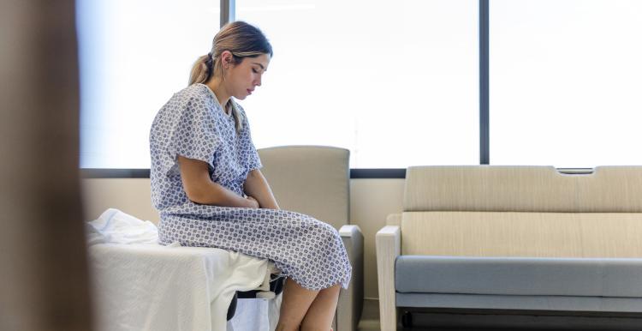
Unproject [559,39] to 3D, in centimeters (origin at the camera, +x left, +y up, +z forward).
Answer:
(-138, 73, 364)

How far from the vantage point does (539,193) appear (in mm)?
3348

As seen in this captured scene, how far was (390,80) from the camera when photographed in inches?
150

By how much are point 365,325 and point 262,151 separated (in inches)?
43.3

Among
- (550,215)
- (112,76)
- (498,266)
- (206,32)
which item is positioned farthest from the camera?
(206,32)

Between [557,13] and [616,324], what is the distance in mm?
1762

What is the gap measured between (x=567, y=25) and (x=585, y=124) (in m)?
0.58

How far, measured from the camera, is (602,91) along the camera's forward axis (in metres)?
3.60

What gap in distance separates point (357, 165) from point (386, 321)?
1.20 meters

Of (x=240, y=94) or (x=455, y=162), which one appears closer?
(x=240, y=94)

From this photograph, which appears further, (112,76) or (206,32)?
(206,32)

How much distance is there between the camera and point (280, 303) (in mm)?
2119

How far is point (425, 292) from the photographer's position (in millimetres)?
2814

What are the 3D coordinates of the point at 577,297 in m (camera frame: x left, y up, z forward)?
(-1.11, -0.57, 2.72)

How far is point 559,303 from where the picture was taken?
2.73 meters

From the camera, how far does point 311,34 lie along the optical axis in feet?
12.7

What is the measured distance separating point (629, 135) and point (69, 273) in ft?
12.4

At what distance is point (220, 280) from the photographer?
1.68 m

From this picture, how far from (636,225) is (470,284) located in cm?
107

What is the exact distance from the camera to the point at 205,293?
1.58 m

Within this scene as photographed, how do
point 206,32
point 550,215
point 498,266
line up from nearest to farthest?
point 498,266, point 550,215, point 206,32

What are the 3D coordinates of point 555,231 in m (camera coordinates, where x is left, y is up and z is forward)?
(-1.22, -0.34, 3.25)

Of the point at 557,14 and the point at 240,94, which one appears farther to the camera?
the point at 557,14
